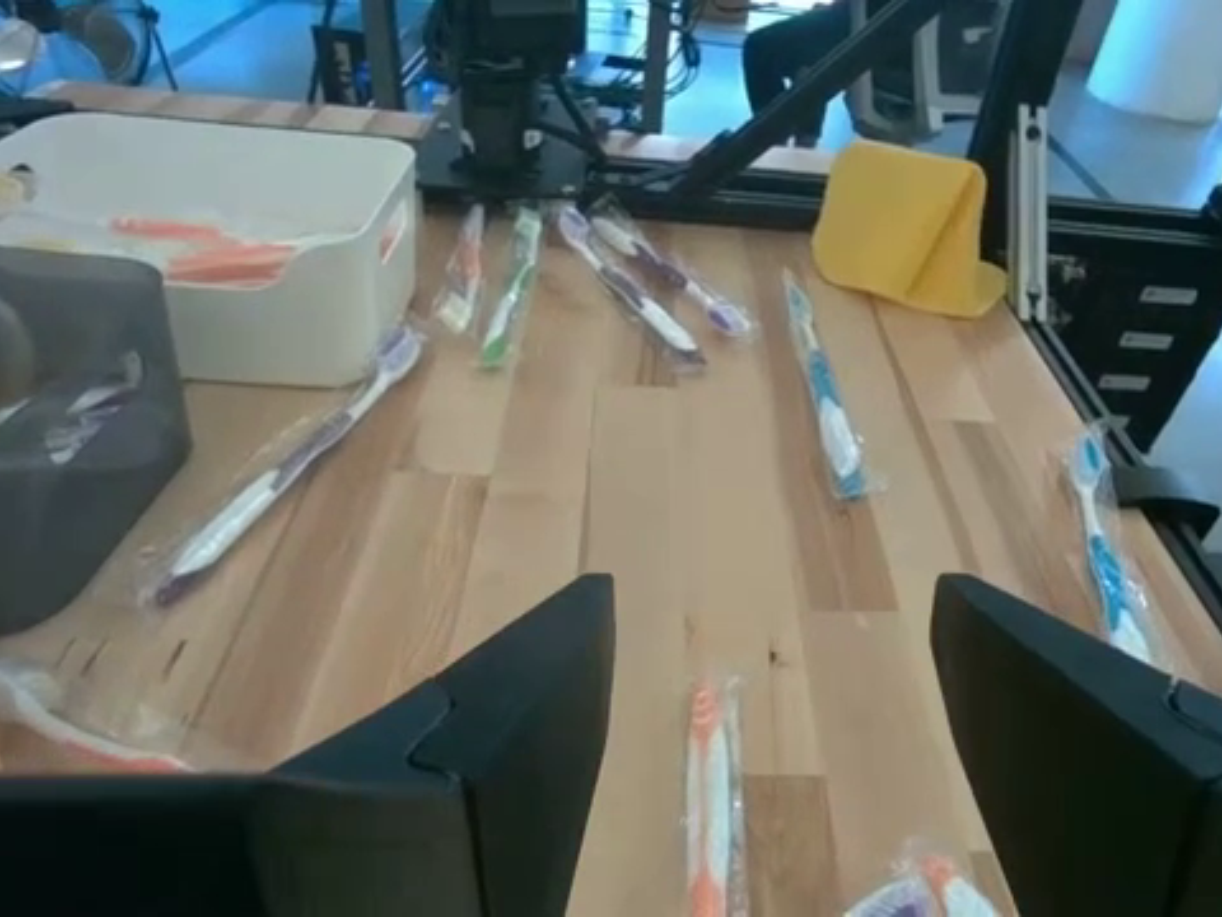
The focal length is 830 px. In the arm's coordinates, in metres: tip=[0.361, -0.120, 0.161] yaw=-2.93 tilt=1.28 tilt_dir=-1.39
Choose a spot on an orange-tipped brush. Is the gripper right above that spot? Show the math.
Orange-tipped brush: at (709, 783)
Spot straight below the gripper: below the picture
Gap right in the picture ≈ 0.005 m
Gap up in the picture ≈ 0.080 m
Picture right, in the arm's axes = (cos(yaw), sin(yaw)) = (cos(-2.93), sin(-2.93)) = (-0.978, -0.210)
Picture up, in the arm's axes = (-sin(yaw), cos(yaw)) = (0.210, -0.978)
Move = gap right × picture right + gap up × picture up = 0.005 × (-0.978, -0.210) + 0.080 × (0.210, -0.978) = (0.012, -0.079) m
New position = tip + move = (0.361, -0.120) + (0.012, -0.079) = (0.373, -0.199) m
Length of the move = √(0.012² + (-0.079)²) = 0.080 m
Lined up (within 0.02 m)? 0.080 ≥ 0.02, so no
